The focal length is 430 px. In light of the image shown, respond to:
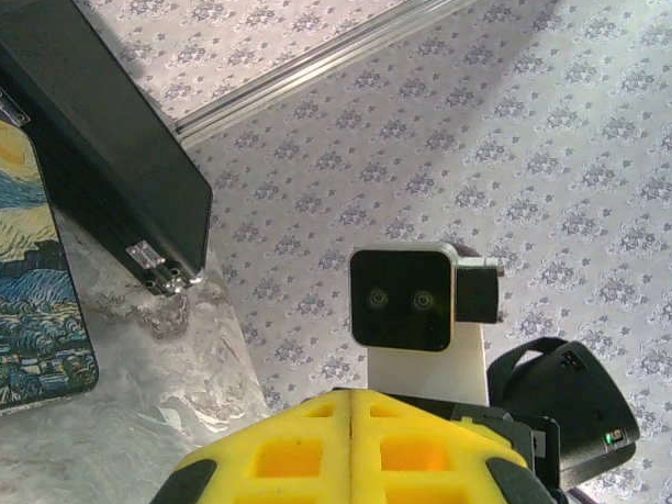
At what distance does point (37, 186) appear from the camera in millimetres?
269

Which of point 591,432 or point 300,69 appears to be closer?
point 591,432

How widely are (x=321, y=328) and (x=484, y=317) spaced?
596mm

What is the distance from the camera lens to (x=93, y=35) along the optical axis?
1.562 ft

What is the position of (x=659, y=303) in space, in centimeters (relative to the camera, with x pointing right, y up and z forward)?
(48.8, -7.8, 63.7)

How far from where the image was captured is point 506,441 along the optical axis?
0.132 m

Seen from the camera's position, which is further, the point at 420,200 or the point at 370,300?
the point at 420,200

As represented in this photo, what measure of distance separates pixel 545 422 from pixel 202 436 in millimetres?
397

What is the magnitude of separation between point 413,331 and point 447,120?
0.671 m

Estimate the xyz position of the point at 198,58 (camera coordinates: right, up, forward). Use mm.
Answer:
(-234, 328, 729)

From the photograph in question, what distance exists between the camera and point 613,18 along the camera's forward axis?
728 mm

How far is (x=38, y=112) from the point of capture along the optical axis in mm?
347

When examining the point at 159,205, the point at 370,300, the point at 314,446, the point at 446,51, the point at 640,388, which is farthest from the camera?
the point at 446,51

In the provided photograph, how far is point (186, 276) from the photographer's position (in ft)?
1.536

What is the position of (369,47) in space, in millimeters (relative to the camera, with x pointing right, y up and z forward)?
(64, 388, 814)

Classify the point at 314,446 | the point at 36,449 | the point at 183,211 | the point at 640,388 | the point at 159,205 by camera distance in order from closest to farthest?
the point at 314,446 < the point at 36,449 < the point at 159,205 < the point at 183,211 < the point at 640,388

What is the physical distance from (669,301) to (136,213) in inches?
28.99

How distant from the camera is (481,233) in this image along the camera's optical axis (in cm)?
71.6

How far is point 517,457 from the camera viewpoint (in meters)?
0.063

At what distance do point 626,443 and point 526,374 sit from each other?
5.5 centimetres

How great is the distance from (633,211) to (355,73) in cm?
53.7

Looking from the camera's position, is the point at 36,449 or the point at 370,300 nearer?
the point at 370,300

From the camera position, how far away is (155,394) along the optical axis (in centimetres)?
42.2
